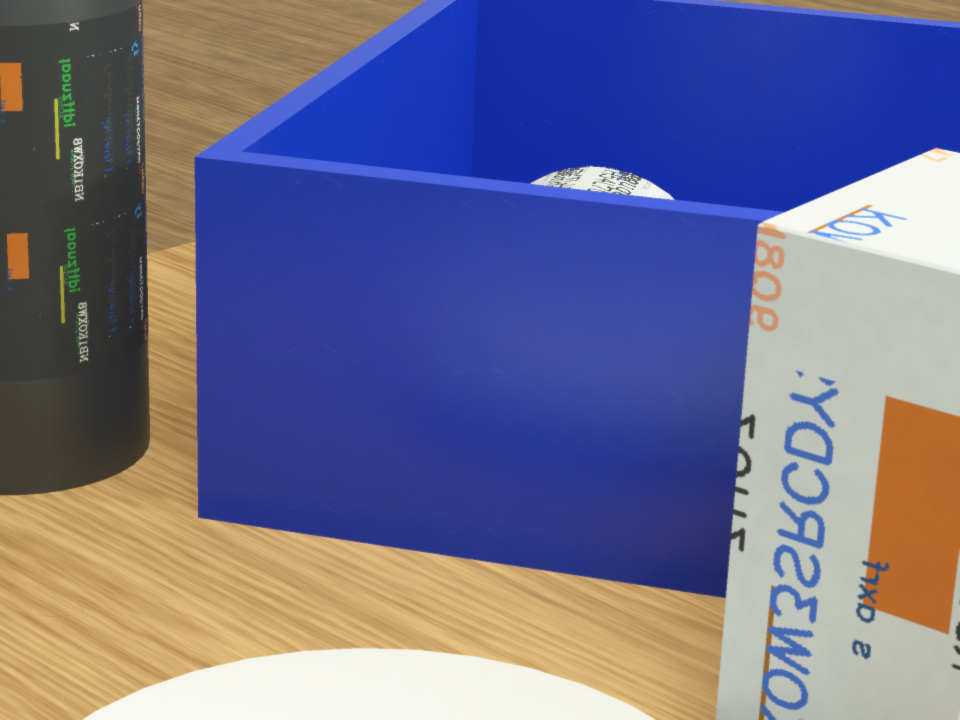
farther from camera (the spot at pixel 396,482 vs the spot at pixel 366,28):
the spot at pixel 366,28
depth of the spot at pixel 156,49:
404 centimetres
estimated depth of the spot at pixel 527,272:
65 centimetres
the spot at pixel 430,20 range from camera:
86 centimetres
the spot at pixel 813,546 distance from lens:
53 centimetres
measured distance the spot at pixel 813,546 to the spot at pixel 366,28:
381 centimetres
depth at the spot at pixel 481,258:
65 centimetres
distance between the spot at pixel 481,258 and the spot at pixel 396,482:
8 centimetres
